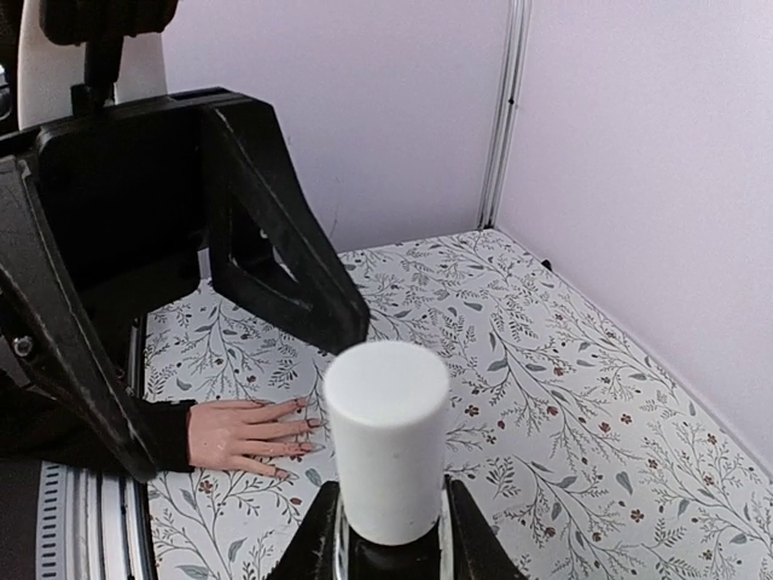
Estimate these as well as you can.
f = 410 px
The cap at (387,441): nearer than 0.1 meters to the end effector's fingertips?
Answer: Yes.
